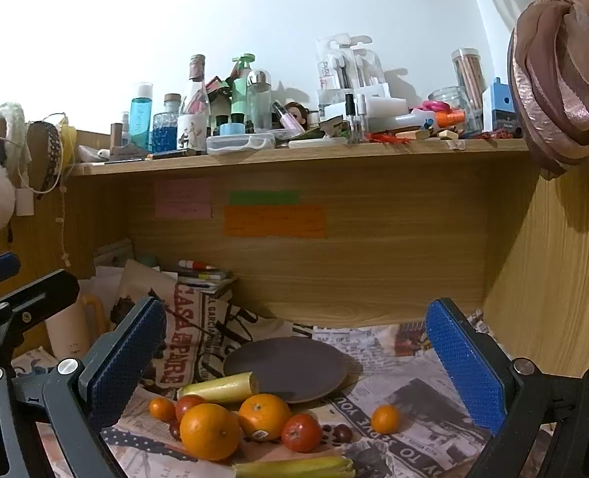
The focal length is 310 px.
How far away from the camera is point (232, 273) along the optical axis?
2.087 feet

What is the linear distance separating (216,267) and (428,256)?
428 mm

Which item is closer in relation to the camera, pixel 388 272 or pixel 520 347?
pixel 520 347

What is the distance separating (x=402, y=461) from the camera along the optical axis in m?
0.25

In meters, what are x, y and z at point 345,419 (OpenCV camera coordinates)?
(0.066, 0.236, 0.350)

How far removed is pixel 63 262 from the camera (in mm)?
465

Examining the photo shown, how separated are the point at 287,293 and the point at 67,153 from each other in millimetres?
502

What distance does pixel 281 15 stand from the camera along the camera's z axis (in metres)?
0.53

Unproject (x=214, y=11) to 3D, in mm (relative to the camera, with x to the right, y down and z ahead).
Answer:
(-190, -526, 560)

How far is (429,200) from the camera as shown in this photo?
20.70 inches

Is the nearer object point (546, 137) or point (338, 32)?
point (546, 137)

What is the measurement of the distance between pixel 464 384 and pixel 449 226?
1.676 ft

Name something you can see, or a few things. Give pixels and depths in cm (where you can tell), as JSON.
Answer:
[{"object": "dark round plate", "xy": [287, 370], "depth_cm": 47.3}, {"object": "pink curtain", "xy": [568, 104]}]

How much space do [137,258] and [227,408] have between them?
1.528ft

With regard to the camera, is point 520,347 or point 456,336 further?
point 520,347

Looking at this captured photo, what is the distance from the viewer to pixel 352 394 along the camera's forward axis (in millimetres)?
404

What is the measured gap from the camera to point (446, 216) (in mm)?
523

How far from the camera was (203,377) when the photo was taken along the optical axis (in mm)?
453
